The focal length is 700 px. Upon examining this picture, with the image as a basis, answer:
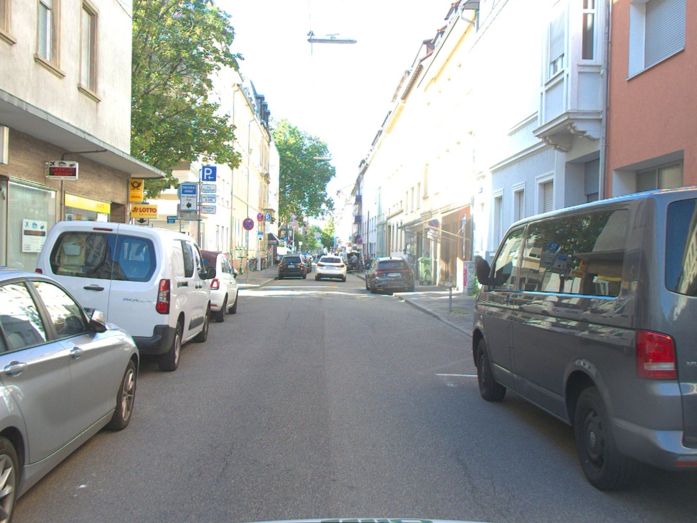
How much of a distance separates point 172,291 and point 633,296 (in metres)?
5.81

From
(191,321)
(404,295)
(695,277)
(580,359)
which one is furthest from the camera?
(404,295)

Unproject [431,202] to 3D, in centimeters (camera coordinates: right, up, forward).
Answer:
(437, 296, 3731)

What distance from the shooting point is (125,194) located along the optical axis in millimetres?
20967

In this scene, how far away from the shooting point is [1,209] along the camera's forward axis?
13273 millimetres

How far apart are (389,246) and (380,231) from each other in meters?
6.30

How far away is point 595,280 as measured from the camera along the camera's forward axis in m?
4.95

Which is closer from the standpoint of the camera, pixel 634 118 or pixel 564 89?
pixel 634 118

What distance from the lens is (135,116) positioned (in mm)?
23797

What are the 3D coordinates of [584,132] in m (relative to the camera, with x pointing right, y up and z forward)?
(5.01, 2.60, 14.98)

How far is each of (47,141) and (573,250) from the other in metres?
12.7

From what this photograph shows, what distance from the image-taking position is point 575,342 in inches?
201

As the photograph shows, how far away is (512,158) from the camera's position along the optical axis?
848 inches

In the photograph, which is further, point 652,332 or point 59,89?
point 59,89

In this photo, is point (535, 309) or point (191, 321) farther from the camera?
point (191, 321)

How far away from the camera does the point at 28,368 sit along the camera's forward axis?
392 cm

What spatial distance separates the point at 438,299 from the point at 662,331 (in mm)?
19783

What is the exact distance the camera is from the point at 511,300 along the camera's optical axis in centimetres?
682

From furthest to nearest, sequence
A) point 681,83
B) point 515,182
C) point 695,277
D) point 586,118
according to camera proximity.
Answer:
1. point 515,182
2. point 586,118
3. point 681,83
4. point 695,277

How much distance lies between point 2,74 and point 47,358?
10.7 meters

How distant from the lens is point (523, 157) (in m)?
20.7

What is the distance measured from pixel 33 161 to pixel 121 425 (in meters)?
9.95

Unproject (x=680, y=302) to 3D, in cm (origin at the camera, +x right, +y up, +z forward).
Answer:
(195, -23, 416)
